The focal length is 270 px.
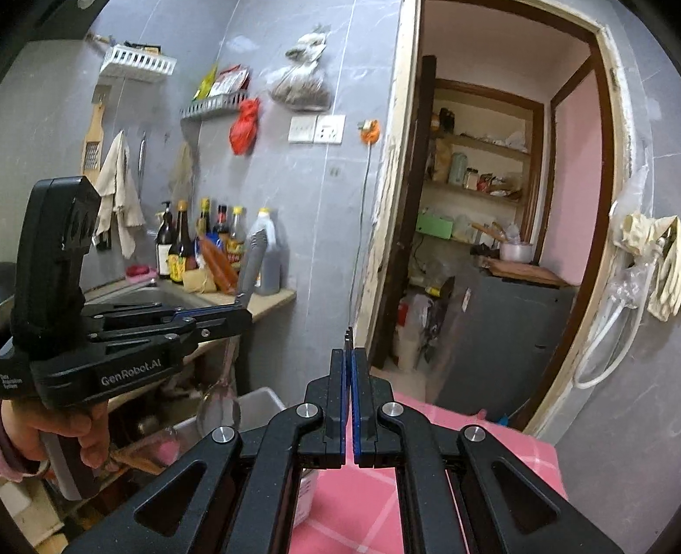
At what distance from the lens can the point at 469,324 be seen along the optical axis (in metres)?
1.016

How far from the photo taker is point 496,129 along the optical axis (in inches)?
60.07

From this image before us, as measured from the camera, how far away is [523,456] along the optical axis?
27.6 cm

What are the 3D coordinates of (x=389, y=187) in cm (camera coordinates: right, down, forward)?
(13.1, -23.8, 68.5)

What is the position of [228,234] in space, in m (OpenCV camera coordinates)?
(-0.382, -0.148, 0.856)

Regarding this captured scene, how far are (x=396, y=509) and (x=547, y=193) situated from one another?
1.864 meters

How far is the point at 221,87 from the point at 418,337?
1.672 meters

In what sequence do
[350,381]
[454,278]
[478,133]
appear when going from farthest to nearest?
[478,133] > [454,278] > [350,381]

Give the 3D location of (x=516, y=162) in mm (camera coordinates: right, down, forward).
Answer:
(1303, -869, 1552)

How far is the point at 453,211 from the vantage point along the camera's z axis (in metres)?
1.820

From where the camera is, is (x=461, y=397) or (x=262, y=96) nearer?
(x=262, y=96)

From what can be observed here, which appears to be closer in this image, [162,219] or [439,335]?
[162,219]

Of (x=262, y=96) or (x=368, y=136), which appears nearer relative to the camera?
(x=368, y=136)

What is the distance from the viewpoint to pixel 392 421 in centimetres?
7.0

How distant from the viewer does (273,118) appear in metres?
0.735

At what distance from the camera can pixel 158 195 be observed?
0.788m

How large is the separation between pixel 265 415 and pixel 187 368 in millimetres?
821

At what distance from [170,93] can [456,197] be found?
1.854 m

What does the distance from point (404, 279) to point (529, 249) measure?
0.780 metres

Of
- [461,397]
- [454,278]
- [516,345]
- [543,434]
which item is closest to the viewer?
[543,434]

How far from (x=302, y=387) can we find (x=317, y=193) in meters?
0.681

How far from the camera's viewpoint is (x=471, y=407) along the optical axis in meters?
1.080

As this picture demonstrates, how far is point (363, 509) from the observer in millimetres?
234
